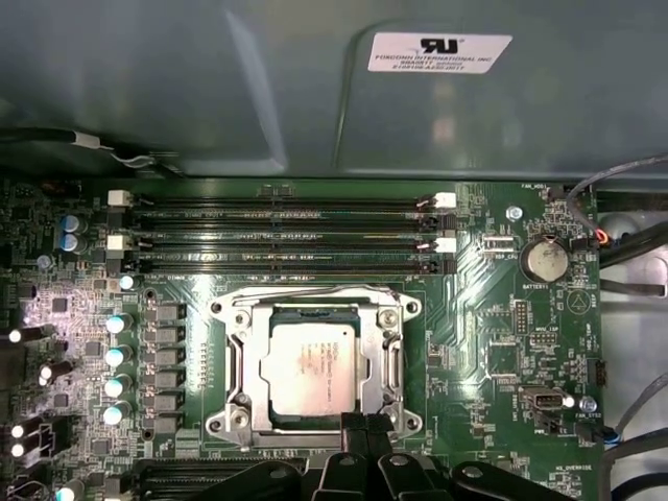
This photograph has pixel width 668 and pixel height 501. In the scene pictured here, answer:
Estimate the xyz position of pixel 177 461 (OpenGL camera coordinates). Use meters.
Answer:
(-0.073, -0.096, -0.191)

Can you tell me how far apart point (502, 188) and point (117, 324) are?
0.197 meters

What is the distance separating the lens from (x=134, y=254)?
0.187 meters

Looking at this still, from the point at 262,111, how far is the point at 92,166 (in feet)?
0.338

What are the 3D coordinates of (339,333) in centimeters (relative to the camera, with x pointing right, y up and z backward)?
(0.3, -3.6, -19.2)

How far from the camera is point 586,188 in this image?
0.200m

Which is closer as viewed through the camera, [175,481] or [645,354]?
[175,481]

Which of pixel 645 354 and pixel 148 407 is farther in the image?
pixel 645 354

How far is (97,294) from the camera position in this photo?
19.7 cm

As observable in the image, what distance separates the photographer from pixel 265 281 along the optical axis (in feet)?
0.655

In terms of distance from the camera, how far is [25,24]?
0.091 meters

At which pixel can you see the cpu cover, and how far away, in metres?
(241, 361), 0.193 metres

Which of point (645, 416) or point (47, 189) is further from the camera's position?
point (645, 416)

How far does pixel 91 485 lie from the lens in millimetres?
192

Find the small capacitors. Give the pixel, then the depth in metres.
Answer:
(116, 355), 0.187 metres

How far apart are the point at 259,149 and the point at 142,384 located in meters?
0.124

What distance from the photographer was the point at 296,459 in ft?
0.629

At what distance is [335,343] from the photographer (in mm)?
192

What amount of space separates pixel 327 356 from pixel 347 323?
0.059 ft
